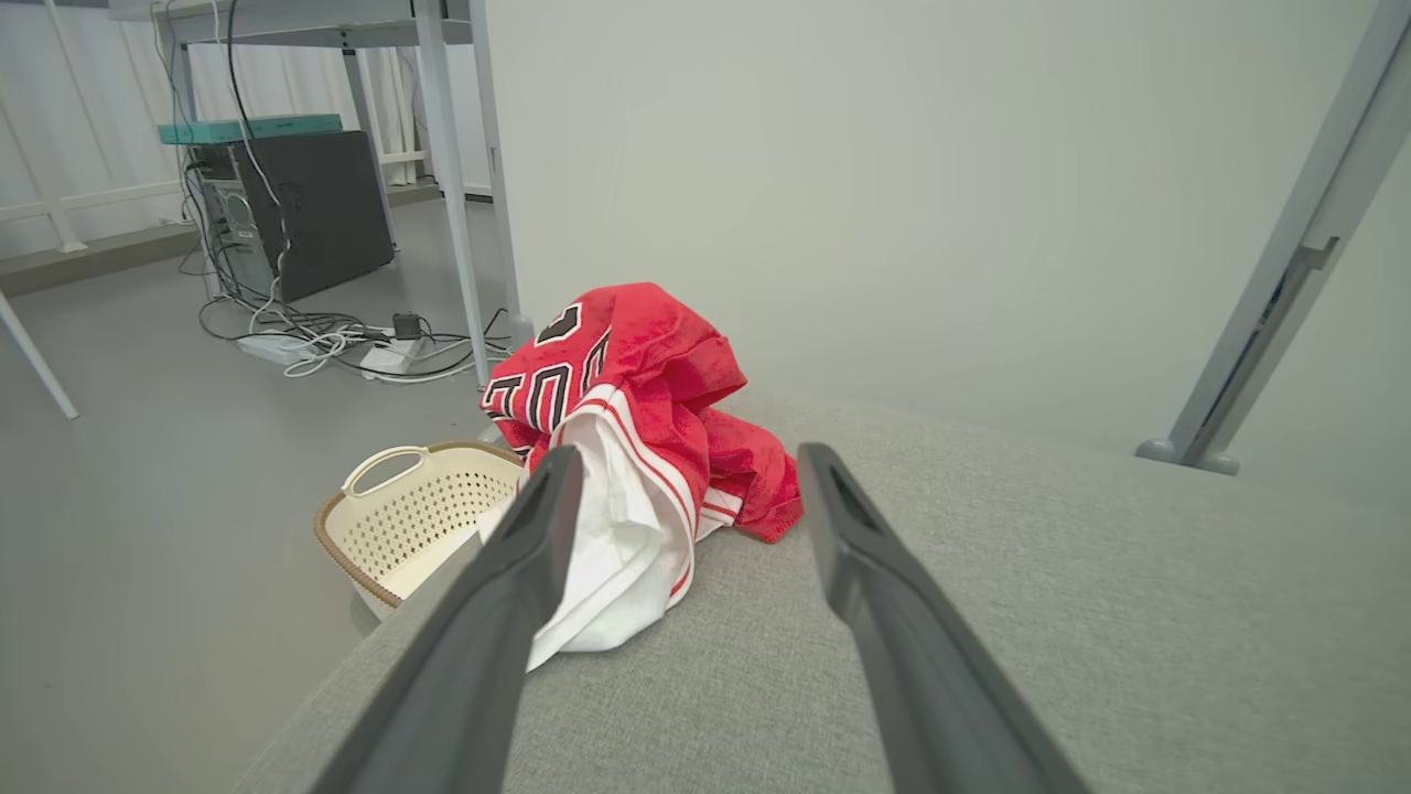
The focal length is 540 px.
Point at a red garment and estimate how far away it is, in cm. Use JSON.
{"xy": [629, 356], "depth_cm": 25.9}
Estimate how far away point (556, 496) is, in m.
0.087
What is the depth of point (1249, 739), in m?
0.201
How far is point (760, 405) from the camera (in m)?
0.458
